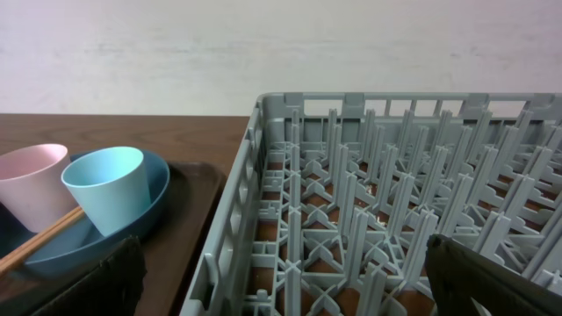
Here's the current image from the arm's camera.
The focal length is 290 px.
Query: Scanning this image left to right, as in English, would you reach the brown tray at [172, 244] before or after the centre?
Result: before
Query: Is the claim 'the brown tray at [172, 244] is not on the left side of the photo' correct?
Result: no
